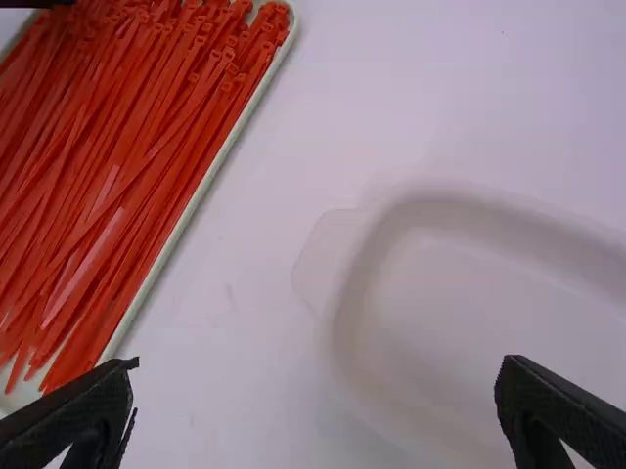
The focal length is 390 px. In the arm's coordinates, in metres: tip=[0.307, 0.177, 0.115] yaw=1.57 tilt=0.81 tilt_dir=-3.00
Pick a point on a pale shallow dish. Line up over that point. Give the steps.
Pale shallow dish: at (426, 283)
Where the gripper would land: (349, 378)
Gap right in the picture ≈ 0.049 m
Gap up in the picture ≈ 0.057 m
Picture right, in the arm's axes = (cos(yaw), sin(yaw)) = (cos(1.57), sin(1.57)) = (0.001, 1.000)
Picture up, in the arm's axes = (-sin(yaw), cos(yaw)) = (-1.000, 0.001)
Move = gap right × picture right + gap up × picture up = 0.049 × (0.001, 1.000) + 0.057 × (-1.000, 0.001) = (-0.057, 0.049) m
Target = tip + move = (0.307, 0.177) + (-0.057, 0.049) = (0.250, 0.226) m
Length of the move = √((-0.057)² + 0.049²) = 0.075 m
Lined up to begin with (within 0.02 m)? 0.075 ≥ 0.02, so no
